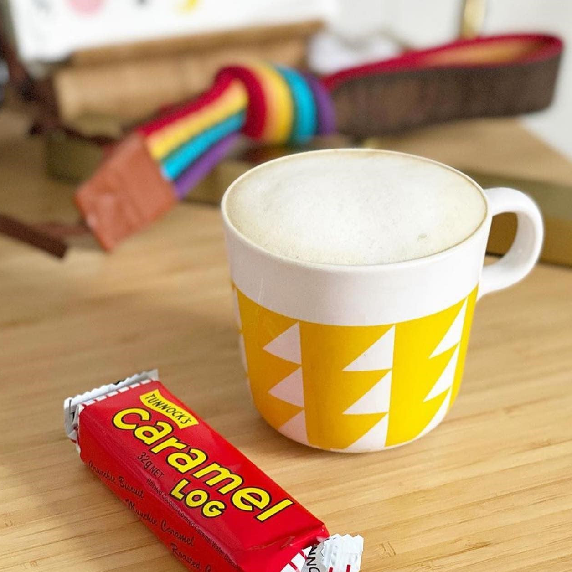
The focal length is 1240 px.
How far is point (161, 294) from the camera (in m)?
0.570
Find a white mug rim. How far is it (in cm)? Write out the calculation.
Location: (356, 266)
Edges: (223, 217), (488, 223)
Apparent size = sqrt((488 - 223)^2 + (223 - 217)^2) = 265 px
Physical size ≈ 8.8 cm
Depth = focal length * physical size / apparent size = 1240 * 8.8 / 265 = 41.2 cm
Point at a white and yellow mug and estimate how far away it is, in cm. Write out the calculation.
Location: (366, 331)
Edges: (248, 378), (537, 257)
Apparent size = sqrt((537 - 248)^2 + (378 - 257)^2) = 313 px
Physical size ≈ 10.9 cm
Depth = focal length * physical size / apparent size = 1240 * 10.9 / 313 = 43.2 cm
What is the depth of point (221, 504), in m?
0.408
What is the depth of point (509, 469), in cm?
45.4
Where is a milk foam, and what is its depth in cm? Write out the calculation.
Location: (354, 207)
Edges: (226, 207), (484, 208)
Apparent size = sqrt((484 - 226)^2 + (208 - 207)^2) = 258 px
Physical size ≈ 8.9 cm
Depth = focal length * physical size / apparent size = 1240 * 8.9 / 258 = 42.8 cm
